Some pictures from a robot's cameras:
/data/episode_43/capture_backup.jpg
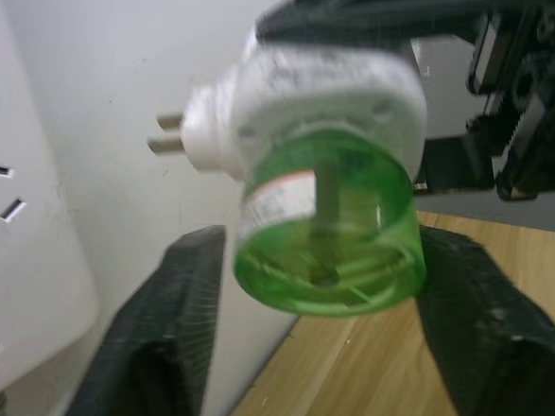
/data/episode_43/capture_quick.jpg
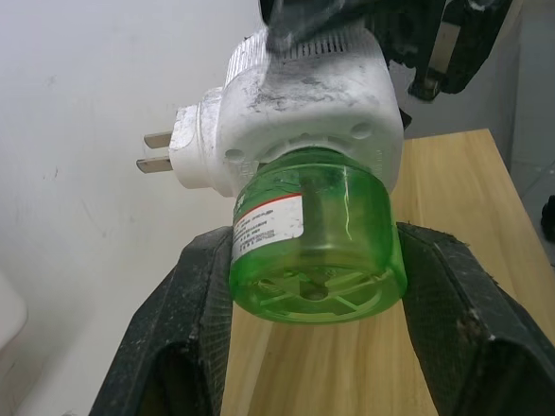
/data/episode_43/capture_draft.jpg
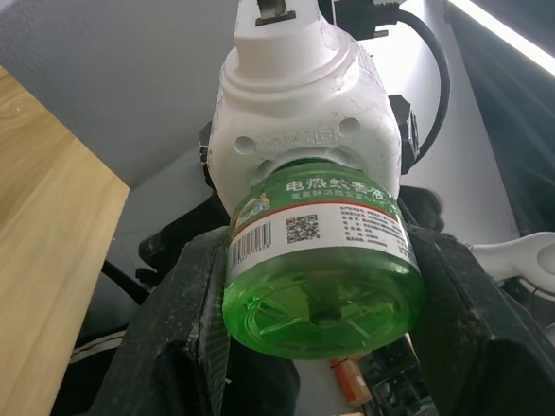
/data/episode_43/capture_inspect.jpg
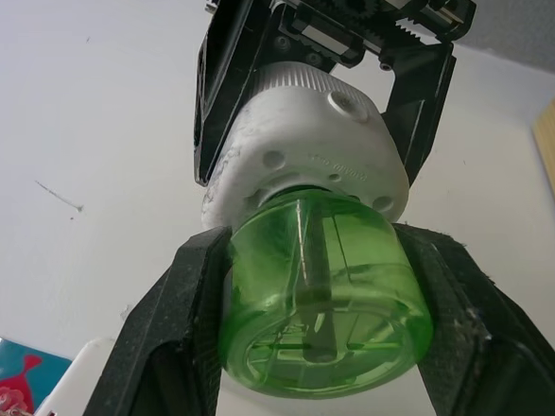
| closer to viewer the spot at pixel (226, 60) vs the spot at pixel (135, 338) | the spot at pixel (135, 338) |
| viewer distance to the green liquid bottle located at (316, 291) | 6.4 cm |
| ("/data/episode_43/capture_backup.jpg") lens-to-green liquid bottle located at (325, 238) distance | 7.3 cm |
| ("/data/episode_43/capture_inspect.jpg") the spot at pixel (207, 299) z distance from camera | 6.8 cm |
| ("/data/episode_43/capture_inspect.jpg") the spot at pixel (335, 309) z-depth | 6.5 cm |
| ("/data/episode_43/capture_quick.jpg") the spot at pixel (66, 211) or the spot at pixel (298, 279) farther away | the spot at pixel (66, 211) |
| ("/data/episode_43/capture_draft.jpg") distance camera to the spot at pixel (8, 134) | 39.2 cm |
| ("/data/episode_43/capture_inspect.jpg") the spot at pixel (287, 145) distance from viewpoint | 9.0 cm |
